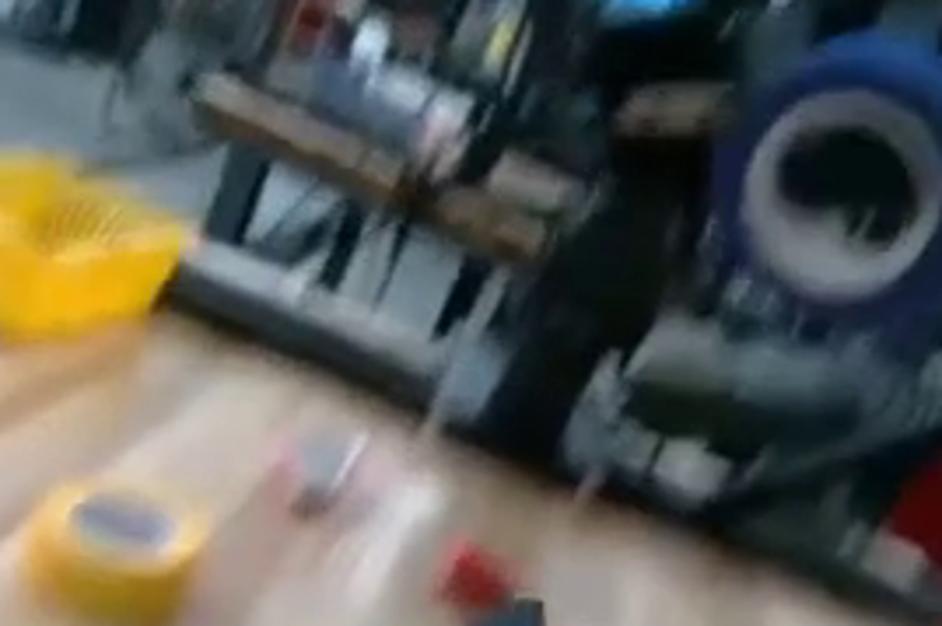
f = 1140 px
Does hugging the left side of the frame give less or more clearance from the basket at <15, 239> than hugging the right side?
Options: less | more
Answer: less
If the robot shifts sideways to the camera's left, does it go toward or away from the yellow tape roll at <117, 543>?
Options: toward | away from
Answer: toward
